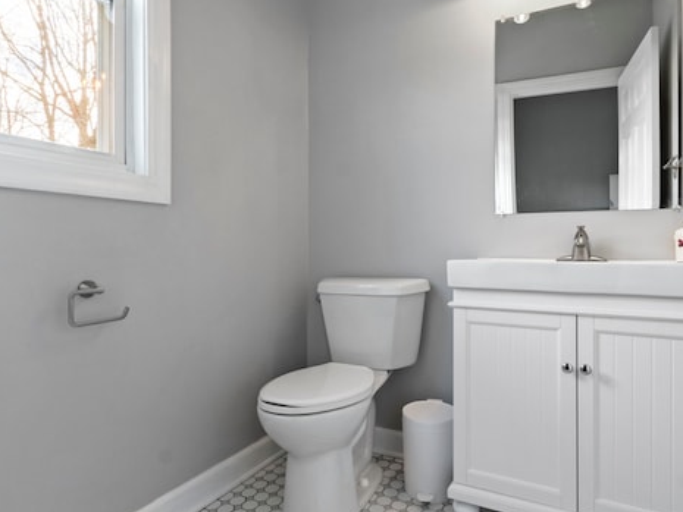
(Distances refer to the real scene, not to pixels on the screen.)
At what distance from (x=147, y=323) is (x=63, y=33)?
0.88m

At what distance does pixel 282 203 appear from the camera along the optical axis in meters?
2.03

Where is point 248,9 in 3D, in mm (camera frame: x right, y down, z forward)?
(-365, -992, 1838)

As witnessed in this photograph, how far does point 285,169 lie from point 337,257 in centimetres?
46

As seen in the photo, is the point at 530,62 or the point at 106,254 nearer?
the point at 106,254

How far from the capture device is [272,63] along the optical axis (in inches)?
77.2

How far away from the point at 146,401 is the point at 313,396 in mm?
530

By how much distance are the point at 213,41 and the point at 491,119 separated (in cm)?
108

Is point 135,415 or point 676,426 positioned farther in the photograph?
point 135,415

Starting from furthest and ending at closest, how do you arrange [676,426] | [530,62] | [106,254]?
[530,62] > [106,254] > [676,426]

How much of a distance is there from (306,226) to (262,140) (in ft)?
1.51

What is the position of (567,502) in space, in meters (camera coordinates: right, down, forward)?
(0.64, 0.70, 1.26)

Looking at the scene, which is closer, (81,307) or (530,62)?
(81,307)

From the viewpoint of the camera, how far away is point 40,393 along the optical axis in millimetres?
1231

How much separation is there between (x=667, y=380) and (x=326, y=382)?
0.99 metres

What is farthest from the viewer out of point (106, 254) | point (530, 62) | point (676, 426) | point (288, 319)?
point (288, 319)

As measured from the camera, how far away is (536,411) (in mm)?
1301

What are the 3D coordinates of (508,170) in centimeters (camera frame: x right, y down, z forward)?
(65, -33, 170)

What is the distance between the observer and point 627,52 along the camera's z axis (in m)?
1.49

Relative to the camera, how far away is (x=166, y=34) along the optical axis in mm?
1506

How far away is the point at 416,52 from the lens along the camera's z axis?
1.88m

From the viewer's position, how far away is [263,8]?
1.91m

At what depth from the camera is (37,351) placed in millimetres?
1223
